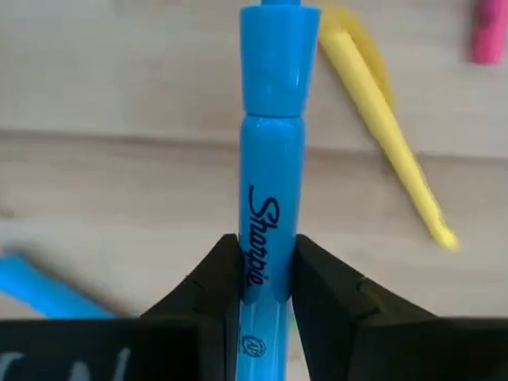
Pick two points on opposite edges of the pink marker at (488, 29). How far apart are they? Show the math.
True size ≈ 1.1 cm
Endpoints: (478, 28), (507, 33)
Size in pixels = √((507 − 478)² + (33 − 28)²) = 29 px
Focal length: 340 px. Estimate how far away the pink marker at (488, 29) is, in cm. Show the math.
Distance from the camera = focal length × true size ÷ size in pixels = 340 × 1.1 ÷ 29 = 12.9 cm
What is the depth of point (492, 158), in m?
0.17
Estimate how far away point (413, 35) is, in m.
0.14
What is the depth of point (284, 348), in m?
0.10
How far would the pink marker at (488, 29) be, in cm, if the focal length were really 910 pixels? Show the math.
Distance from the camera = focal length × true size ÷ size in pixels = 910 × 1.1 ÷ 29 = 34.5 cm
